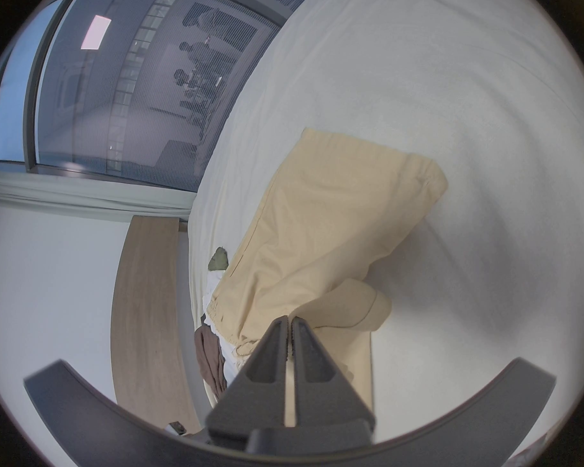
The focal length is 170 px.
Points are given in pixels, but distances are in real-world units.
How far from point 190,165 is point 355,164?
1.25 metres

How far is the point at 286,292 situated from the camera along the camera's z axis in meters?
0.21

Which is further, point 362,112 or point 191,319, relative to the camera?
point 191,319

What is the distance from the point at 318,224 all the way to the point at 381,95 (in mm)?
185

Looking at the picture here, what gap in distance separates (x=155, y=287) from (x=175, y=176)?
79.1 cm

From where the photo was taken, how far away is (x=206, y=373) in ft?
1.42

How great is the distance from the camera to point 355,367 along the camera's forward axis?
0.14 metres

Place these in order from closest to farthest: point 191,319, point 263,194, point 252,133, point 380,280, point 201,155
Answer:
point 380,280 < point 263,194 < point 252,133 < point 191,319 < point 201,155

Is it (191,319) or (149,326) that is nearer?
(149,326)

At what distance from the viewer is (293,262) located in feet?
0.80

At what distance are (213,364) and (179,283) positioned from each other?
2.250 ft

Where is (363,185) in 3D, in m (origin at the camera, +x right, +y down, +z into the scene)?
(0.078, -0.052, 0.169)

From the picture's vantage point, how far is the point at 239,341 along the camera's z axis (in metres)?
0.30

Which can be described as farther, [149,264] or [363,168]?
[149,264]

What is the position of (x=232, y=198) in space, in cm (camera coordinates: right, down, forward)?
(-17.6, -10.5, 46.8)

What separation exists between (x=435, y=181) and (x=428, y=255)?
6.3 centimetres

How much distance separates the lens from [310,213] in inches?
8.72

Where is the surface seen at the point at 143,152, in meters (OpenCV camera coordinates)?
(-0.989, -0.538, 0.792)

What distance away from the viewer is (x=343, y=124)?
0.643ft

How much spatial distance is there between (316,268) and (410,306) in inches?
4.11

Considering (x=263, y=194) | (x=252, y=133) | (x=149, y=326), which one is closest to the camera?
(x=263, y=194)

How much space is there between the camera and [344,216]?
18.5cm

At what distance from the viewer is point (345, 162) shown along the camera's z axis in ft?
0.62
